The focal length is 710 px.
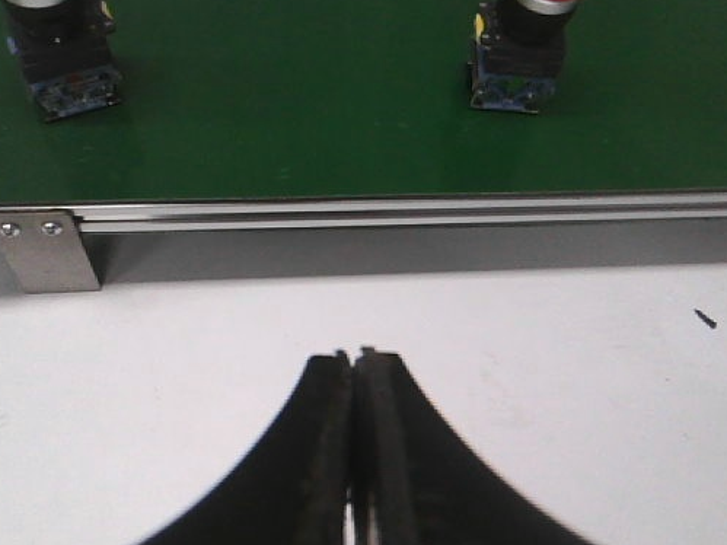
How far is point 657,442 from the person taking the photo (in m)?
0.338

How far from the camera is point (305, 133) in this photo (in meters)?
0.306

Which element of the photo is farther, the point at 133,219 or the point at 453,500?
the point at 133,219

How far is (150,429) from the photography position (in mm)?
310

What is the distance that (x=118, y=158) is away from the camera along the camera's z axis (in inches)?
11.38

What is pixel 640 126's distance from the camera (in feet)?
1.088

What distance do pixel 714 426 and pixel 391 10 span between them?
0.251 meters

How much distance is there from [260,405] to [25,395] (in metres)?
0.100

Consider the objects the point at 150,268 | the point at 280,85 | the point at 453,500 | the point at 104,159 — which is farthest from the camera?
the point at 150,268

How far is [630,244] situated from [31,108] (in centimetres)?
30.2

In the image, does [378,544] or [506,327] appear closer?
[378,544]

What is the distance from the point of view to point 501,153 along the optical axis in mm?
314

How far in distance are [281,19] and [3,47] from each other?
0.406 feet

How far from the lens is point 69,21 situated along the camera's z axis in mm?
255

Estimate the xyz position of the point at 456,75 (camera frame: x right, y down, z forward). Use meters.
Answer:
(0.044, -0.093, 0.333)

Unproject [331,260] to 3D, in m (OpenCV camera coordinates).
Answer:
(-0.016, -0.006, 0.361)

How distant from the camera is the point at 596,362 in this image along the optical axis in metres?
0.353

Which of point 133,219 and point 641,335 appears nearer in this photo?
point 133,219

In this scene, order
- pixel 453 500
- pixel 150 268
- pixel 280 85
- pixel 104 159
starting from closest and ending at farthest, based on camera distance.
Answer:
1. pixel 453 500
2. pixel 104 159
3. pixel 280 85
4. pixel 150 268

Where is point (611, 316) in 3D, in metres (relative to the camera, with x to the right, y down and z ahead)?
(0.125, 0.022, 0.367)

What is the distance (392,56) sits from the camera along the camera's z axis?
0.334 meters

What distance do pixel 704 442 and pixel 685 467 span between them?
1.7 centimetres

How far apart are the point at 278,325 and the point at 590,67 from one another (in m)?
0.196
